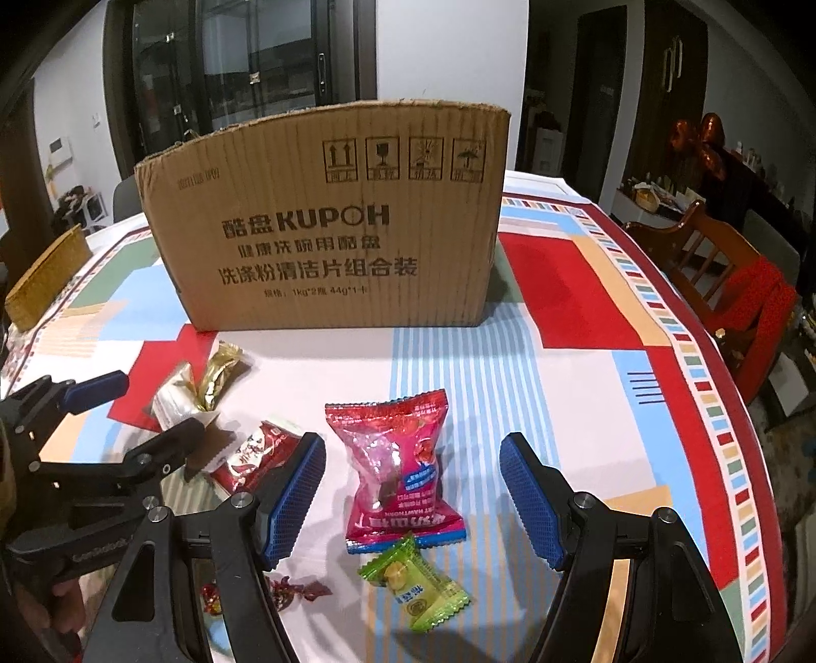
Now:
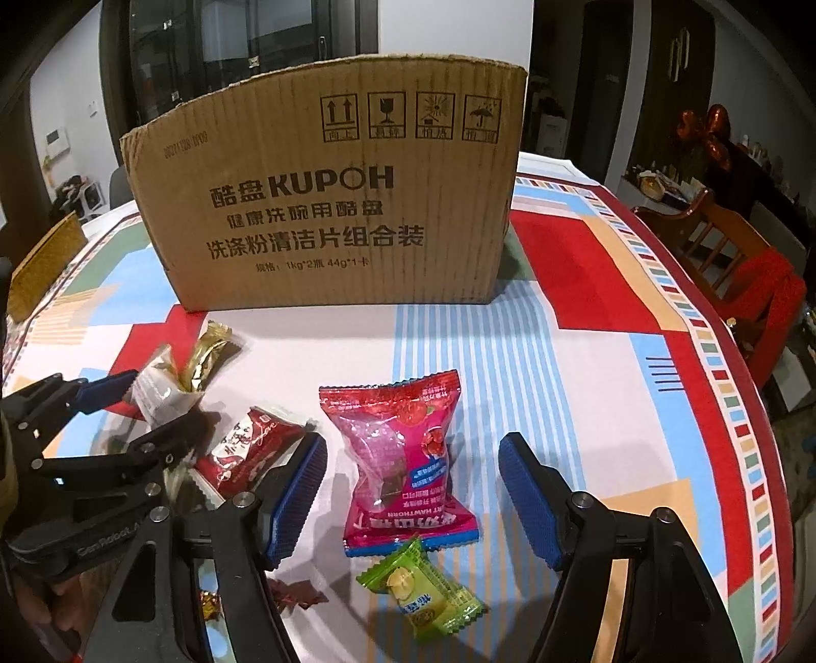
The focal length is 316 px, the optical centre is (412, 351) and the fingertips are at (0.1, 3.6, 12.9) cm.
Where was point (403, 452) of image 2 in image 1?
[398, 460]
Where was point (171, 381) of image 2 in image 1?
[189, 398]
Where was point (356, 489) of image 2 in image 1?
[358, 493]
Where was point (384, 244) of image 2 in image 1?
[382, 274]
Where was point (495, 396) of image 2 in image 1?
[482, 411]
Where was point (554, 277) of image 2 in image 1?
[541, 298]
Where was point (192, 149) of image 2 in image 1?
[205, 183]
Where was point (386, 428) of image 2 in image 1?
[383, 439]
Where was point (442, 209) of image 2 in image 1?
[433, 242]
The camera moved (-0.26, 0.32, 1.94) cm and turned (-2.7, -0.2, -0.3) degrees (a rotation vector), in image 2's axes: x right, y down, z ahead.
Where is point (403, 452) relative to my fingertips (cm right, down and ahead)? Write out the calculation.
In image 1: (398, 460)
Lens distortion: small
With the camera's turn undone = (398, 460) rotated by (2.7, 0.2, 0.3) degrees = (399, 444)
Shift in y = 444 - 452 = -8 px, too small to triangulate
Depth by eye ≈ 11.3 cm
Right of the camera ≈ -0.3 cm
Down from the camera ≈ 3.8 cm
Offset = (right, down, depth) - fingertips = (-0.3, 3.8, 11.3) - (0.1, 3.6, 12.9) = (-0.4, 0.2, -1.6) cm
Between the fingers? yes
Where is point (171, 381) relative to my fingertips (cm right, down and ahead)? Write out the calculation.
In image 1: (189, 398)
Lens distortion: too large to triangulate
Depth by eye ≈ 13.8 cm
Right of the camera ≈ -13.5 cm
Down from the camera ≈ 1.7 cm
Offset = (right, down, depth) - fingertips = (-13.5, 1.7, 13.8) - (0.1, 3.6, 12.9) = (-13.6, -1.9, 0.9) cm
Between the fingers? no
